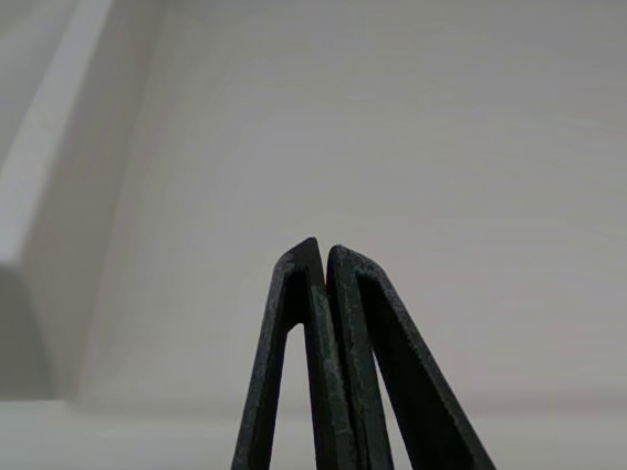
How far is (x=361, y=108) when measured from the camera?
0.380 meters

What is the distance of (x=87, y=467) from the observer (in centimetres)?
20.3

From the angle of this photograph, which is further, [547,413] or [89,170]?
[89,170]

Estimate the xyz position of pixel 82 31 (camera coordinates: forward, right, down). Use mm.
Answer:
(302, -98, -85)

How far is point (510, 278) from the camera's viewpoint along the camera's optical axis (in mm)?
286

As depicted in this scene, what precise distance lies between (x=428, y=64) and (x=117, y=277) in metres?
0.233

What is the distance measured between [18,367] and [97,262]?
6.5cm

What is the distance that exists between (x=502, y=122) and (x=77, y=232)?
0.749ft

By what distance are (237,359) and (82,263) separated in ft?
0.215

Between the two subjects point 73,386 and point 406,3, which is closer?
point 73,386

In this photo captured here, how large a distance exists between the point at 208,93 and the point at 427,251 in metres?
0.158

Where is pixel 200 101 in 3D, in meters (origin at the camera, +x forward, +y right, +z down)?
(0.377, -0.060, -0.069)

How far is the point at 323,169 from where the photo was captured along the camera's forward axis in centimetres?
33.6

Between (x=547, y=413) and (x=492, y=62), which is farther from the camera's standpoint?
(x=492, y=62)

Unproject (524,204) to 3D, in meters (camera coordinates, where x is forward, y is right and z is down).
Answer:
(0.324, 0.093, -0.013)

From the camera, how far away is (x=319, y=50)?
1.406 feet

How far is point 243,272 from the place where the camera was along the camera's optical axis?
27.9cm

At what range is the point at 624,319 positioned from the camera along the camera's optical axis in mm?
272

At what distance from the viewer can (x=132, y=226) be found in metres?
0.297

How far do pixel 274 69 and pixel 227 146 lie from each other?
82mm

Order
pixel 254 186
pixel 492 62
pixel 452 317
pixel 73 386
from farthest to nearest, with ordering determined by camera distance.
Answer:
pixel 492 62 > pixel 254 186 > pixel 452 317 > pixel 73 386

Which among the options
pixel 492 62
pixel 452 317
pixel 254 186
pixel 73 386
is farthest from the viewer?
pixel 492 62

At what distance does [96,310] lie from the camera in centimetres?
25.9
